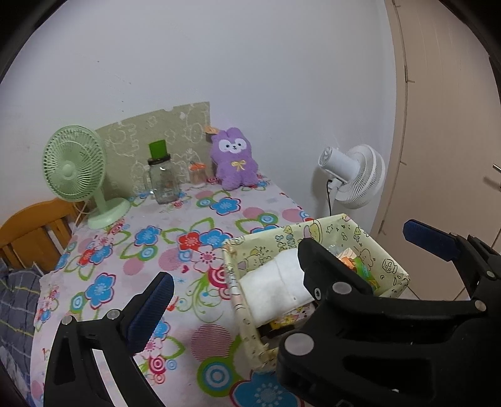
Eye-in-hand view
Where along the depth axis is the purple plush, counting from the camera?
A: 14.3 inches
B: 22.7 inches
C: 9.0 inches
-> B
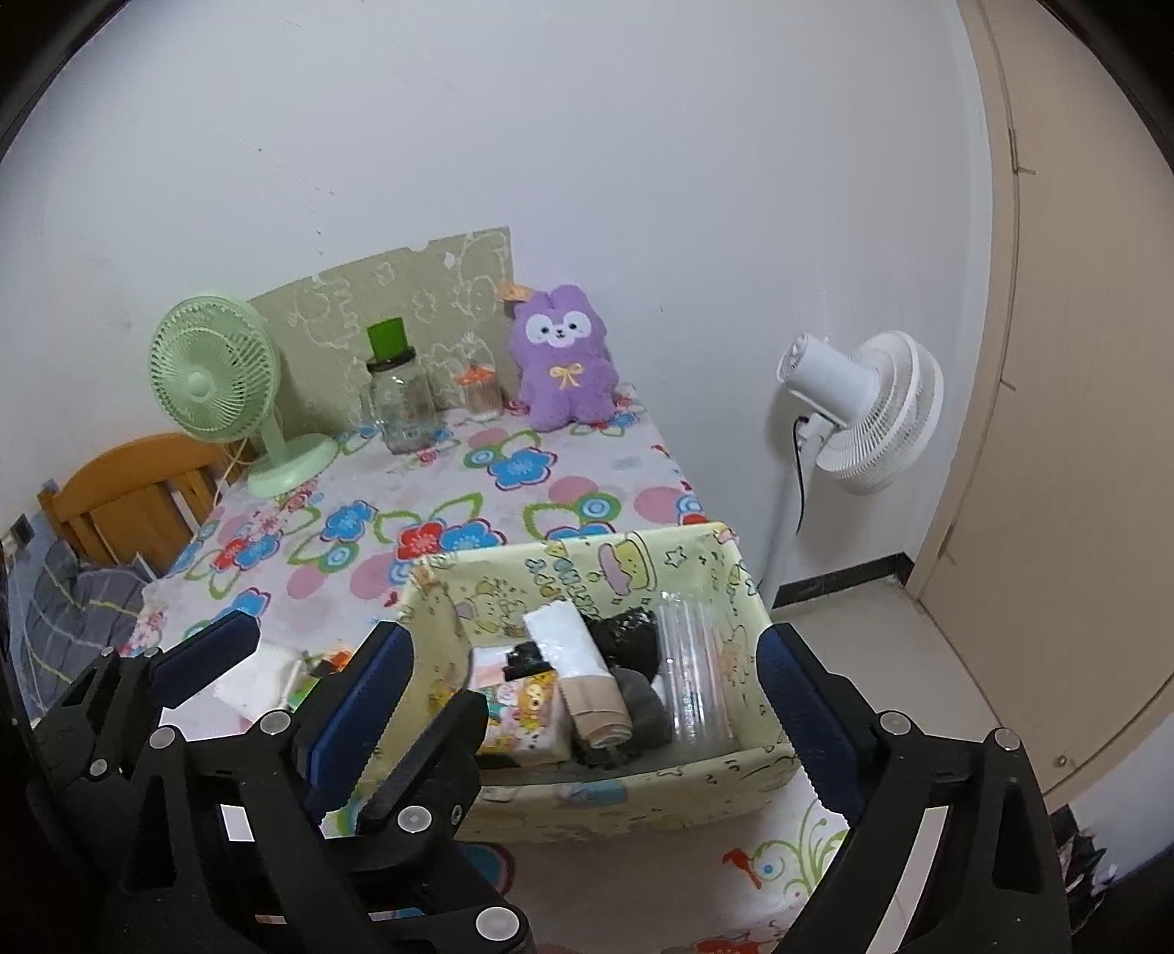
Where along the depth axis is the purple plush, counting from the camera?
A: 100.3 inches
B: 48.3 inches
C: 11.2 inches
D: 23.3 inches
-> D
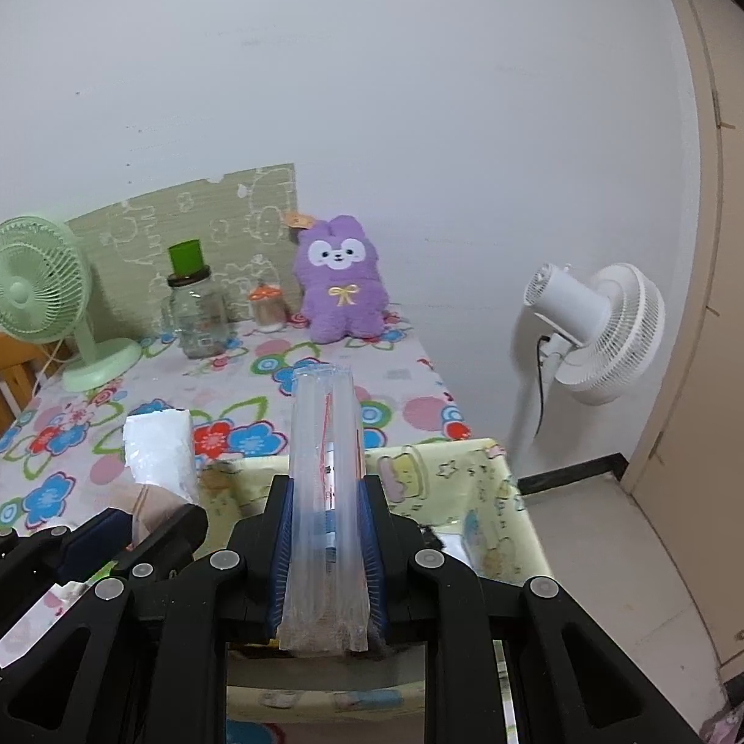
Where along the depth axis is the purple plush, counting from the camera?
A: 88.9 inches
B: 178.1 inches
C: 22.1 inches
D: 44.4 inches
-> C
